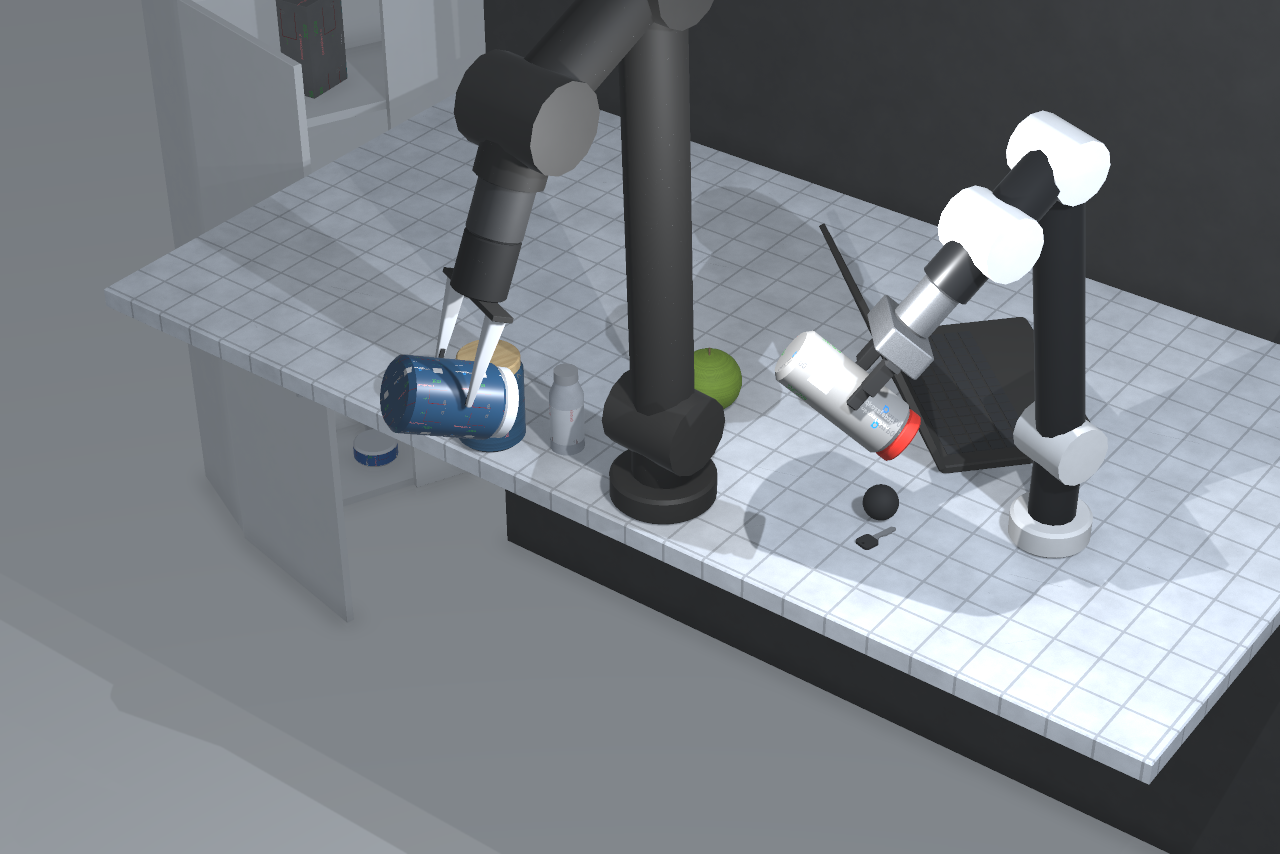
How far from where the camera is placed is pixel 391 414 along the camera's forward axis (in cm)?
237.3

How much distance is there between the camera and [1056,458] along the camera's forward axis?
2591 mm

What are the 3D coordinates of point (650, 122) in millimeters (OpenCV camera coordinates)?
(11, -320, 2442)

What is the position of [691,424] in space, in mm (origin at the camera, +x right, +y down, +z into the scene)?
(59, -3, 2668)

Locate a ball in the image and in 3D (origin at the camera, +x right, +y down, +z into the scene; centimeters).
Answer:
(880, 502), at (28.1, 8.8, 270.7)

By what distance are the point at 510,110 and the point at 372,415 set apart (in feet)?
2.532

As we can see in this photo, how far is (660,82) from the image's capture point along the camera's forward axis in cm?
241.4

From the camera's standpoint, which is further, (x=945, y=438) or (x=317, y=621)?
(x=317, y=621)

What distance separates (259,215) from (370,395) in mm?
505

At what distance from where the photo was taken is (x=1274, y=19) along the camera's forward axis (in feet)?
9.296

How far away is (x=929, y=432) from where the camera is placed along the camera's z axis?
109.46 inches

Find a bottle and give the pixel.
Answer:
[566, 411]

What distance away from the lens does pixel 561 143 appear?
227.4cm

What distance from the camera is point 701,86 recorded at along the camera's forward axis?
3.452 meters

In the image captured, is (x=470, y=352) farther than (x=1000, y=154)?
No

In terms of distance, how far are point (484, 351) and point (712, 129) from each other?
1233 mm

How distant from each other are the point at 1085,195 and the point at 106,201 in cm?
337.5

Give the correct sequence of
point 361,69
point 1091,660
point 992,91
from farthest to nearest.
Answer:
point 361,69 → point 992,91 → point 1091,660

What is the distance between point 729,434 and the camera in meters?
2.881
